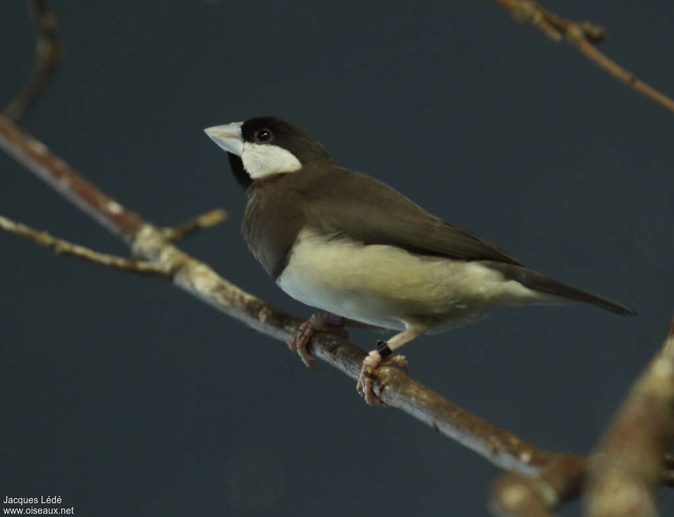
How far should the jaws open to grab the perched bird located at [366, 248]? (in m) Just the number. 0.053
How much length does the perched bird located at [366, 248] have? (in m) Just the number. 0.128
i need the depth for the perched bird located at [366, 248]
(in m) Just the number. 0.325
